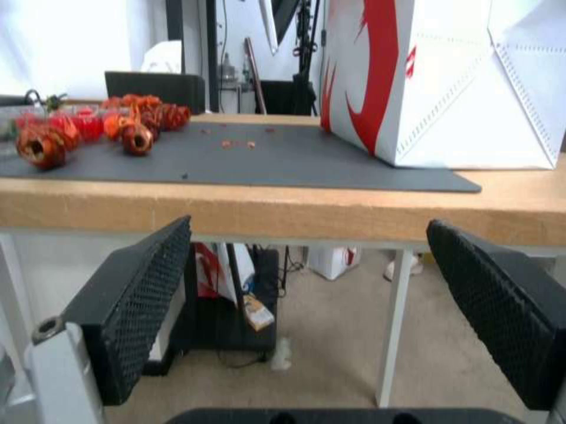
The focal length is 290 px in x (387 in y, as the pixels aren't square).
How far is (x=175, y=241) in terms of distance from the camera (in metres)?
0.109

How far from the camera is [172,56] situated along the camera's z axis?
76.5 centimetres

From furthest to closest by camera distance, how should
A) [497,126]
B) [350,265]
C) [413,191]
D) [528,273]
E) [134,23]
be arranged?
[350,265], [134,23], [497,126], [413,191], [528,273]

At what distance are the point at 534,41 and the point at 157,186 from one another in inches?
14.75

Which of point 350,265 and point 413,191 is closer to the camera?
point 413,191

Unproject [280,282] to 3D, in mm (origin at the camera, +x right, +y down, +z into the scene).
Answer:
(-18, 298, 1582)

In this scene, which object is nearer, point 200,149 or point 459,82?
point 459,82

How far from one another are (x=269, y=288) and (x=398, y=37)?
4.020ft

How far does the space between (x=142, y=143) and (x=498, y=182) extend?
0.362 m

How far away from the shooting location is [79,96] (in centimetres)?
81.5

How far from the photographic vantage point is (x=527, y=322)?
69 millimetres

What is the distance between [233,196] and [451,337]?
1.389 meters

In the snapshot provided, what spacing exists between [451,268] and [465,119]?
9.70 inches

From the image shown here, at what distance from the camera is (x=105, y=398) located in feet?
0.253

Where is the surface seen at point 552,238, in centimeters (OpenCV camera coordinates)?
(19.1, 1.5, 20.2)

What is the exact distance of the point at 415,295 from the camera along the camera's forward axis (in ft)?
4.992

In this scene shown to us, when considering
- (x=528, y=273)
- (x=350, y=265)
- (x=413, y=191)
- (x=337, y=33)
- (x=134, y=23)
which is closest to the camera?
(x=528, y=273)

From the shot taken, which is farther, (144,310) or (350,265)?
(350,265)

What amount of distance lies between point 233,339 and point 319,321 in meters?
0.423

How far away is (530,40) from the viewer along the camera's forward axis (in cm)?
28.4

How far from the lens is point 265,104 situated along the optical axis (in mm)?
2813

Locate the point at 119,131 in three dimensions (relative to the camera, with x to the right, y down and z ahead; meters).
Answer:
(-0.182, -0.066, 0.313)

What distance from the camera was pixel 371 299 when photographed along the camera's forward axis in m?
1.502
